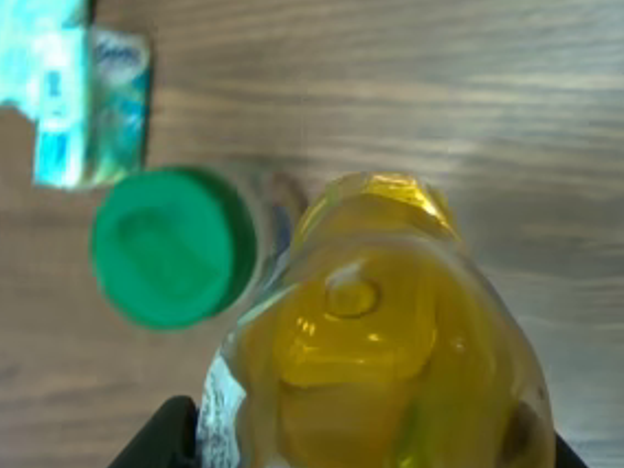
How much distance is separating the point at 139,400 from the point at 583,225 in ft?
0.834

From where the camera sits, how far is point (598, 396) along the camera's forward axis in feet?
1.048

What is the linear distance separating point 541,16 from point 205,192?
0.166 meters

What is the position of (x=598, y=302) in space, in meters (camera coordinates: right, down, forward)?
(0.129, 0.031, 0.314)

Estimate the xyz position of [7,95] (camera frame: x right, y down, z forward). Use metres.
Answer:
(-0.157, -0.072, 0.378)

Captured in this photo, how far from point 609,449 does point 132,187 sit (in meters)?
0.239

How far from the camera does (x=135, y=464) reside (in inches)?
3.05

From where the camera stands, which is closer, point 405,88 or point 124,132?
point 405,88

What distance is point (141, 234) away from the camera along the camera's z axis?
295mm

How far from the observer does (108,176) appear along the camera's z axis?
36.4 cm

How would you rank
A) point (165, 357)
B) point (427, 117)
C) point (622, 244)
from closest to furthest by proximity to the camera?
point (622, 244) < point (427, 117) < point (165, 357)

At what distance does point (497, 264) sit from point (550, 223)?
0.031m

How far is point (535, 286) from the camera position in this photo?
0.323m

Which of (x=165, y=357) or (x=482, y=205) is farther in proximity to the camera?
(x=165, y=357)

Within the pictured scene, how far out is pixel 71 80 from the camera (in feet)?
1.098

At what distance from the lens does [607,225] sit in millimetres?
308

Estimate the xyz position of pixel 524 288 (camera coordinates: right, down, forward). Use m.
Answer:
(0.098, 0.025, 0.325)

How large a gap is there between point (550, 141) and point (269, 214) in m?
0.130

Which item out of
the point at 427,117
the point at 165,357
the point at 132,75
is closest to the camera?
the point at 427,117

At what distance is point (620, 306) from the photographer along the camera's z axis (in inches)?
12.22

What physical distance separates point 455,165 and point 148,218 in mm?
139

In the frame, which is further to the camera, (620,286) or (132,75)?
(132,75)

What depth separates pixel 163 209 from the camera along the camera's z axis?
0.952ft
